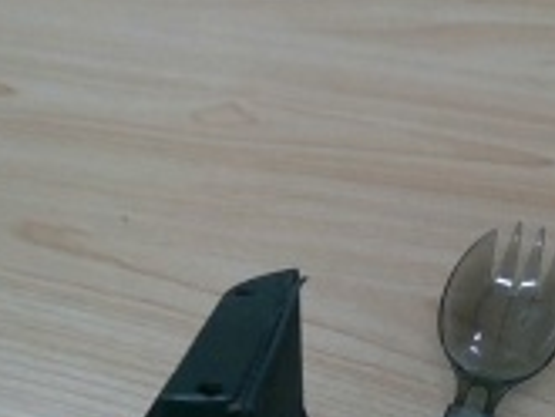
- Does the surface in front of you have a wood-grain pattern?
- Yes, it has wood grain.
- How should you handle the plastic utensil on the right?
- Grip it gently by its handle so the thin plastic doesn't snap.
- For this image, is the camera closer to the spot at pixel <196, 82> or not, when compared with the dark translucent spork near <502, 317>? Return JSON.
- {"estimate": false}
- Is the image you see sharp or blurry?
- Blurry
